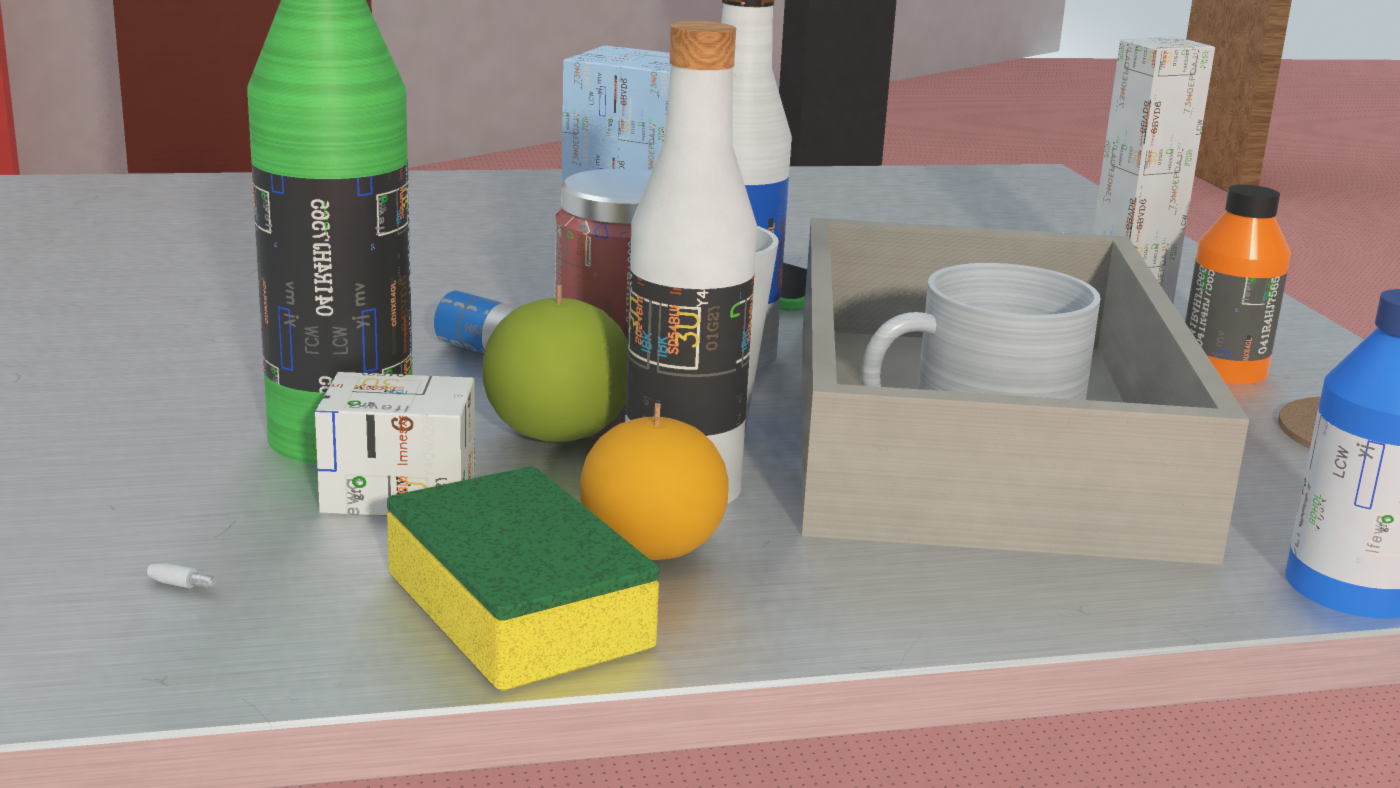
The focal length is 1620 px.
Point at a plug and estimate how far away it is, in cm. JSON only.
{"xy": [180, 576], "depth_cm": 70.1}
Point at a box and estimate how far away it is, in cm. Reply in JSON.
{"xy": [391, 438], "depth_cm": 76.3}
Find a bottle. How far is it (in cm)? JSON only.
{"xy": [694, 256], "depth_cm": 75.0}
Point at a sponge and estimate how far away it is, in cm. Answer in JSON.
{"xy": [522, 575], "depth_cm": 65.0}
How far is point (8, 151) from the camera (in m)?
2.90
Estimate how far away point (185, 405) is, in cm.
89.2
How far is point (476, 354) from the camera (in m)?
0.99
